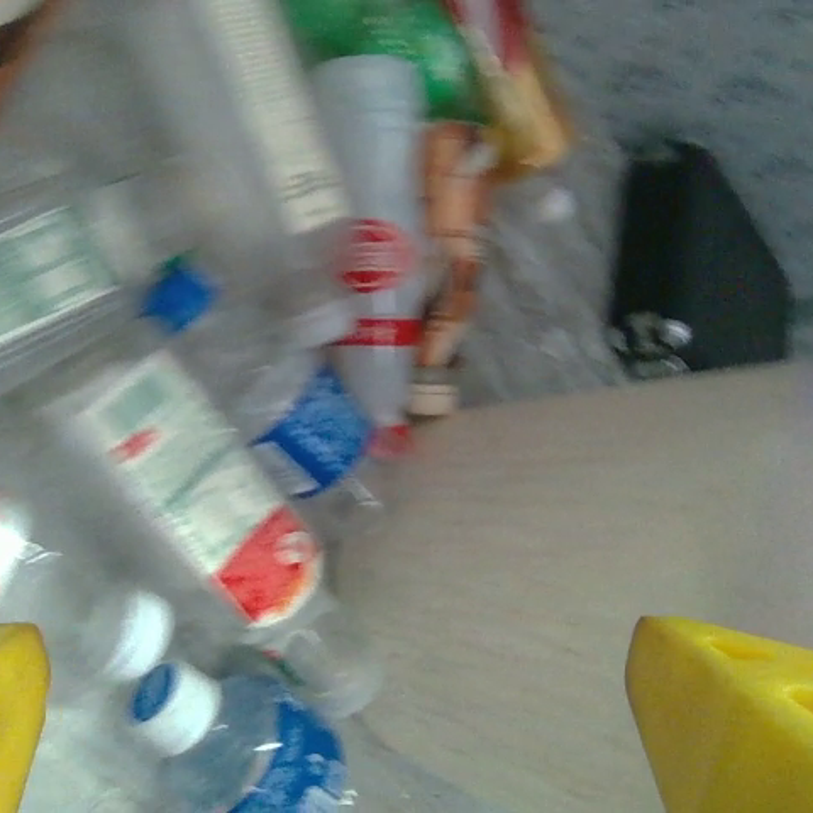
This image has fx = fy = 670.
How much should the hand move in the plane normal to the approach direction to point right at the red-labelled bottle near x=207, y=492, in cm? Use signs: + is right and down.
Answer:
[-4.7, 6.5]
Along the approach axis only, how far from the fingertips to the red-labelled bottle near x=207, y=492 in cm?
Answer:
14.3
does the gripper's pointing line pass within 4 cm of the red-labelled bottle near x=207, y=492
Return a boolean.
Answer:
False
